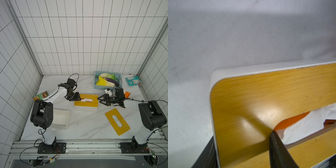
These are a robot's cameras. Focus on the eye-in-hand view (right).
I'm teleoperating. How do I nudge the gripper in its own frame to get to the yellow wood-grain lid near (x=259, y=94)?
16 mm right, 50 mm up, 2 mm back

